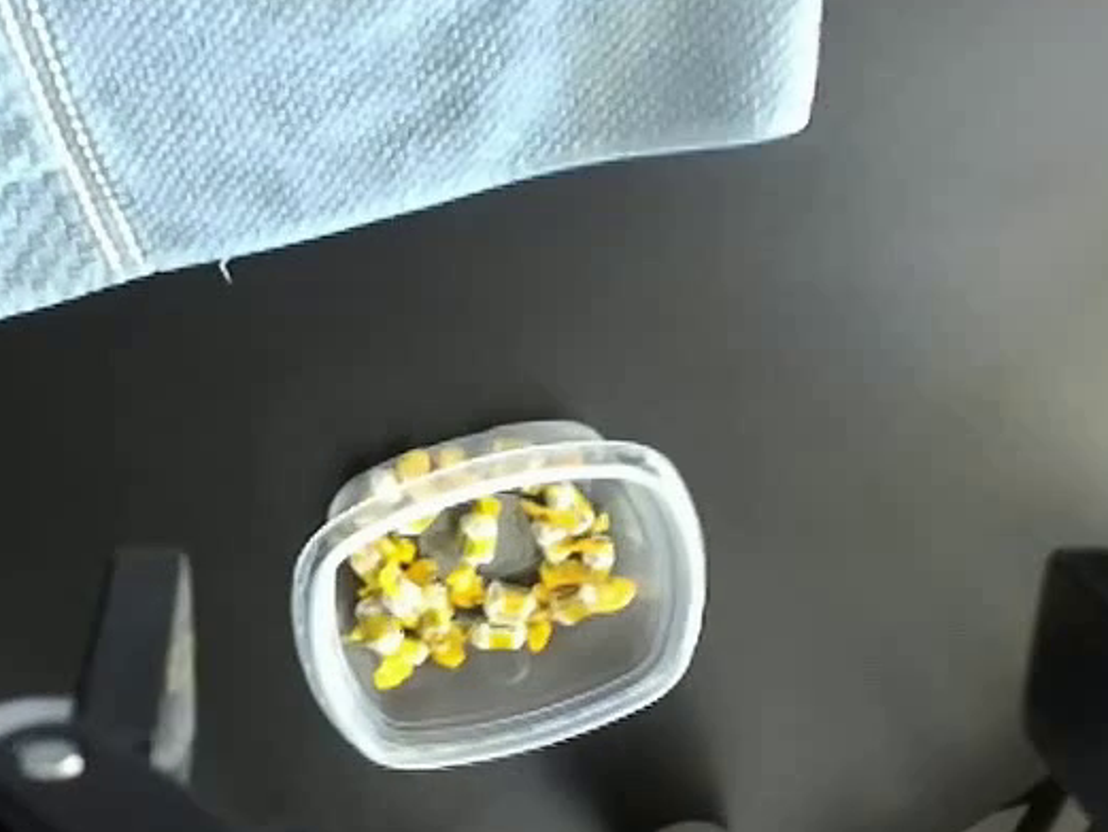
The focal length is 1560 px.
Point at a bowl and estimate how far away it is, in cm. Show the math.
Pixel: (505, 626)
Edge pixels: (298, 643), (700, 542)
Span in the image = sqrt((700 - 298)**2 + (643 - 542)**2) = 414 px
Actual span ~ 18.9 cm
Distance from the camera = focal length * actual span / span in the image = 1560 * 18.9 / 414 = 71.2 cm
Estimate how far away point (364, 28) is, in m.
0.527
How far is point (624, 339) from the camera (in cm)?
67.7
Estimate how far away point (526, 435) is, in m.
0.694
